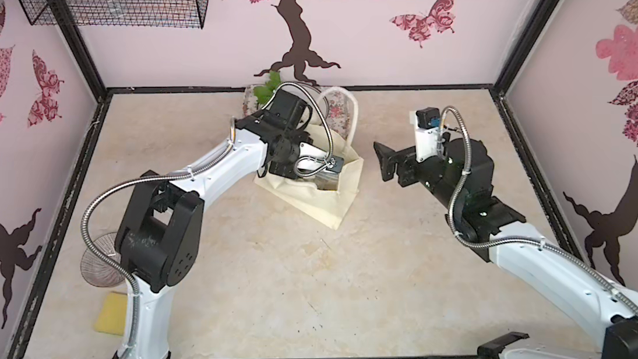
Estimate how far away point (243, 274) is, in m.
0.892
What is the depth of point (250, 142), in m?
0.660
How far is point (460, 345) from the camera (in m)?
0.806
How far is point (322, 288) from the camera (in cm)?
86.9
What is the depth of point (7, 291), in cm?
85.8
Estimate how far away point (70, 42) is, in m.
1.082
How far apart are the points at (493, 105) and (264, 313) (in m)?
0.844
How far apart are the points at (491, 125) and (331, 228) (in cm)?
55.3
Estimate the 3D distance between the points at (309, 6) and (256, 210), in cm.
52.8
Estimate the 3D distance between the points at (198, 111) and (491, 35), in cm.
84.6
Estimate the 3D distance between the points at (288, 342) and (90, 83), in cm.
86.5
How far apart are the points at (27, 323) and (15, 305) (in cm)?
4.5
